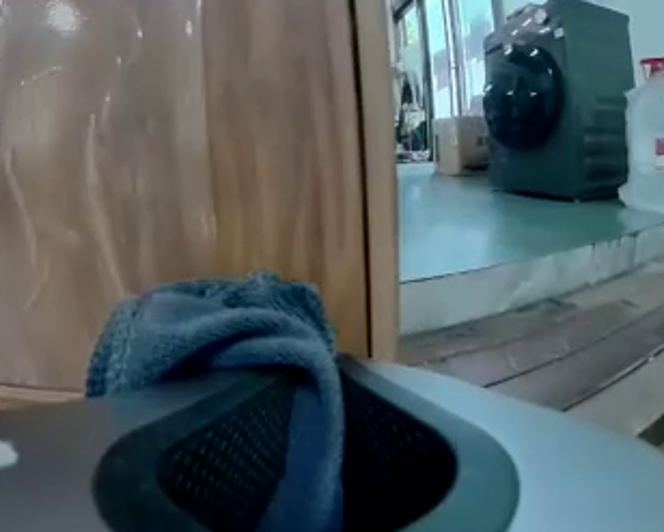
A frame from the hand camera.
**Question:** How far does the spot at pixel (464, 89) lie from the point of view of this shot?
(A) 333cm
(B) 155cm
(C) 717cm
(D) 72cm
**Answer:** A

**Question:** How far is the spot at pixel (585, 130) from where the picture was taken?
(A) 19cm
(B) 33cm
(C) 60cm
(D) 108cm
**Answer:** D

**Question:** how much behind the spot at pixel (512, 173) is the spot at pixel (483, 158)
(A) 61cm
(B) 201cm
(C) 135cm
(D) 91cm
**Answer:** D

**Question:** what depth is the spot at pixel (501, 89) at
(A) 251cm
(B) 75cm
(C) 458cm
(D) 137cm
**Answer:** D

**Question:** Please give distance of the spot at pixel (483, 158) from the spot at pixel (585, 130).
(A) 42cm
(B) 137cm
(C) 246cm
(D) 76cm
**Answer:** B

